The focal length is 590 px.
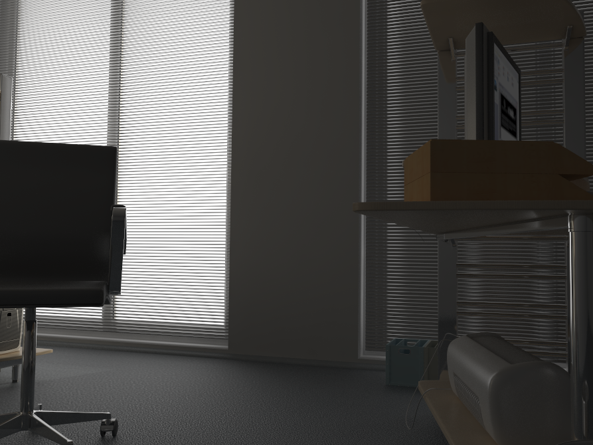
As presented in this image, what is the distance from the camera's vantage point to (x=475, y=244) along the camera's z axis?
317 centimetres

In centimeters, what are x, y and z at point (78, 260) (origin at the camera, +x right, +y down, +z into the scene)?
(-78, 14, 214)

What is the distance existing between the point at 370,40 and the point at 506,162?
2558mm

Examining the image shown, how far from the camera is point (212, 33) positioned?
3.91 m

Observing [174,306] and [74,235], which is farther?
[174,306]

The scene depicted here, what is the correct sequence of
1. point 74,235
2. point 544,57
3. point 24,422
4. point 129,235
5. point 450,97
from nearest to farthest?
point 24,422 → point 74,235 → point 450,97 → point 544,57 → point 129,235

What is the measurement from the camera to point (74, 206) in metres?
2.16

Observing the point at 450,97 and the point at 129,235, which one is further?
the point at 129,235

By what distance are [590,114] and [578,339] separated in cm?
239

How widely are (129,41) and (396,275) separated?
236 centimetres

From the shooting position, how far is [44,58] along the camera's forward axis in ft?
13.9

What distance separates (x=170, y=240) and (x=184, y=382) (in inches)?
45.6

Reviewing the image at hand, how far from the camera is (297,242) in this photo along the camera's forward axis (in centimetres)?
344

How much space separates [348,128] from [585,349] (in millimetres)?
2494

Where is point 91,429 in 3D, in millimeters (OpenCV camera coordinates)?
(-735, 742, 2129)

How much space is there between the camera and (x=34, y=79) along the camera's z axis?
14.4 ft

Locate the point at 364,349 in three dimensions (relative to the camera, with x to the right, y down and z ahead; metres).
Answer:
(0.39, 0.73, 3.42)

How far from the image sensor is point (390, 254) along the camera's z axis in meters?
3.32

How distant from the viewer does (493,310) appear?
312cm

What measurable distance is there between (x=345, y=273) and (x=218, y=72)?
1.60 m

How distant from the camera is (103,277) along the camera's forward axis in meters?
2.17

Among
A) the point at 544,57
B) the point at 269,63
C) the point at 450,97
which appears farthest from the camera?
the point at 269,63

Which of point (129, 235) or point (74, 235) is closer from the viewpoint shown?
point (74, 235)
